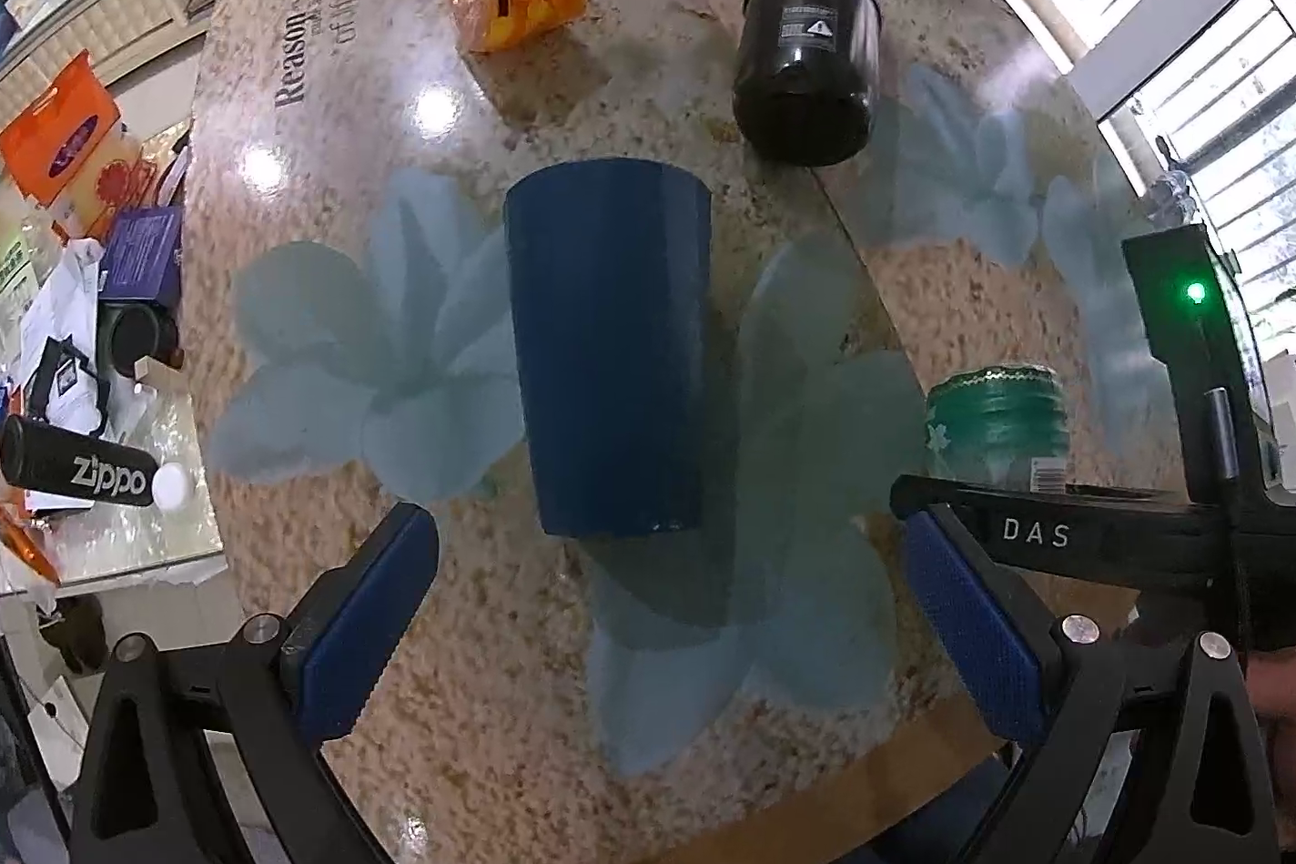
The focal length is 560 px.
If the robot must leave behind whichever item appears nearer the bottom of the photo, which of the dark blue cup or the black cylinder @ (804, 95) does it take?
The black cylinder
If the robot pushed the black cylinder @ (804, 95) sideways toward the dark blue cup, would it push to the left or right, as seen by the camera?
Left
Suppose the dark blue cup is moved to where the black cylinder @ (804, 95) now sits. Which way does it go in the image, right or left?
Right
